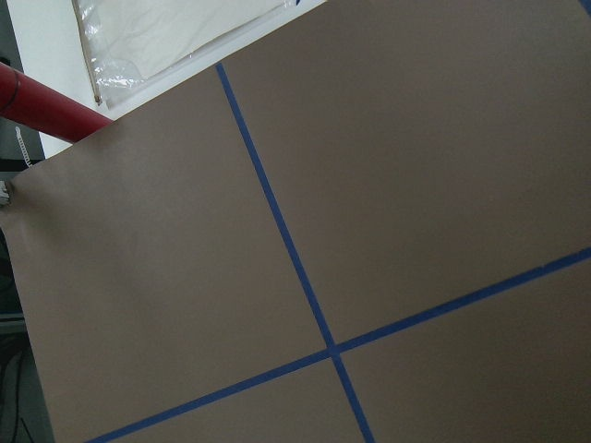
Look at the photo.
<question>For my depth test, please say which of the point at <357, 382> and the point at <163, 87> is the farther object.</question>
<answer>point at <163, 87></answer>
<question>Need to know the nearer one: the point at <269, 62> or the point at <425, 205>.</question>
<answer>point at <425, 205></answer>
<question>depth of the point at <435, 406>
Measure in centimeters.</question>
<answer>43.9</answer>
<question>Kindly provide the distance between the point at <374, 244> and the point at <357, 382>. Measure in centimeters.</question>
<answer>15.1</answer>
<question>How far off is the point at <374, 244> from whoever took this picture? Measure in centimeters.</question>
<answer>47.8</answer>
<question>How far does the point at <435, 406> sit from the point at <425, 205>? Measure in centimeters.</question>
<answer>20.9</answer>
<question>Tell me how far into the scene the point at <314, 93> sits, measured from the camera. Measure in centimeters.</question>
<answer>52.2</answer>
